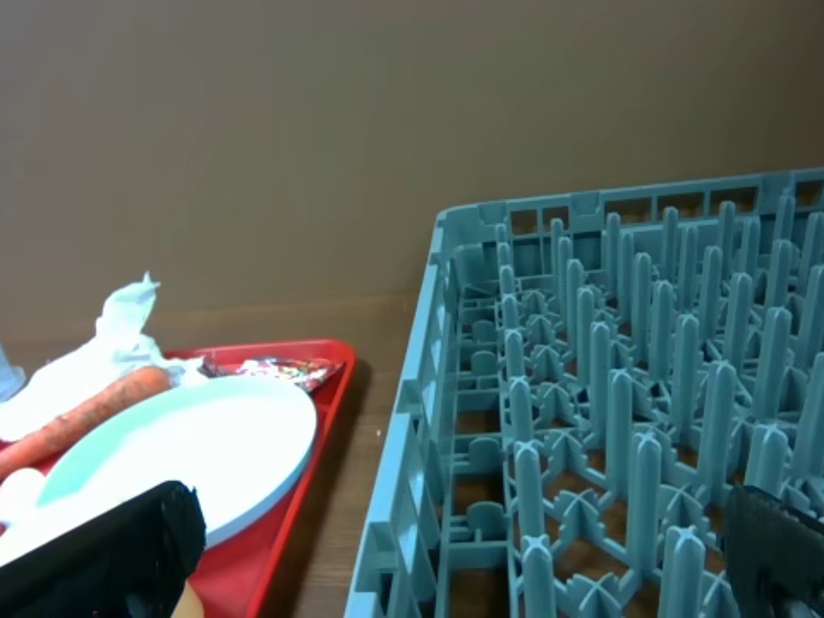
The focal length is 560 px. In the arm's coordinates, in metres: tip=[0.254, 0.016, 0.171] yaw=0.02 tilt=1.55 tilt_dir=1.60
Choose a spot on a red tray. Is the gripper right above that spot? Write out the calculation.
Red tray: pixel (236, 569)
Going straight down, the gripper lands: below the picture
Error right in the picture: about -0.151 m
Error up in the picture: about 0.150 m
Picture right, in the arm's axes = (cos(yaw), sin(yaw)) = (cos(0.02), sin(0.02)) = (1.000, 0.020)
Picture up, in the arm's axes = (-sin(yaw), cos(yaw)) = (-0.020, 1.000)
Move = error right * picture right + error up * picture up = -0.151 * (1.000, 0.020) + 0.150 * (-0.020, 1.000) = (-0.154, 0.147) m
New position = tip + move = (0.254, 0.016) + (-0.154, 0.147) = (0.100, 0.163) m
Distance to move = sqrt((-0.154)^2 + 0.147^2) = 0.213 m
Lined up (within 0.02 m)? 0.213 >= 0.02, so no
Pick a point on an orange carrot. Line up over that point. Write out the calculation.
Orange carrot: pixel (145, 383)
Going straight down, the gripper lands: below the picture
Error right in the picture: about -0.281 m
Error up in the picture: about 0.313 m
Picture right, in the arm's axes = (cos(yaw), sin(yaw)) = (cos(0.02), sin(0.02)) = (1.000, 0.020)
Picture up, in the arm's axes = (-sin(yaw), cos(yaw)) = (-0.020, 1.000)
Move = error right * picture right + error up * picture up = -0.281 * (1.000, 0.020) + 0.313 * (-0.020, 1.000) = (-0.287, 0.307) m
New position = tip + move = (0.254, 0.016) + (-0.287, 0.307) = (-0.033, 0.323) m
Distance to move = sqrt((-0.287)^2 + 0.307^2) = 0.420 m
Lined up already (within 0.02 m)? 0.420 >= 0.02, so no
